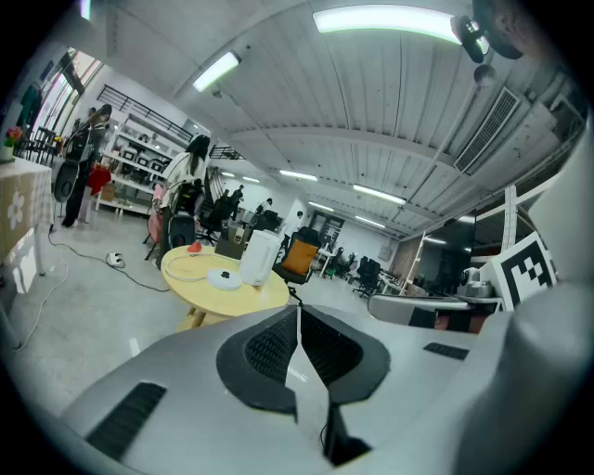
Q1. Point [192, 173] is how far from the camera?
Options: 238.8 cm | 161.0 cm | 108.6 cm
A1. 108.6 cm

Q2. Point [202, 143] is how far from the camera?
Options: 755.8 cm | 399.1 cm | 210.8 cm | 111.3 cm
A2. 111.3 cm

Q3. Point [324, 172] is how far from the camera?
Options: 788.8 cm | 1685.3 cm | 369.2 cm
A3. 369.2 cm

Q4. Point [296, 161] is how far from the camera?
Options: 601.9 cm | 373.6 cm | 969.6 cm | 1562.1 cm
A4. 373.6 cm

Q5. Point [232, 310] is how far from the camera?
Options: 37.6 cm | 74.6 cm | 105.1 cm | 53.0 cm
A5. 37.6 cm

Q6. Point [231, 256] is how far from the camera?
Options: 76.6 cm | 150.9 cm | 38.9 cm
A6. 76.6 cm

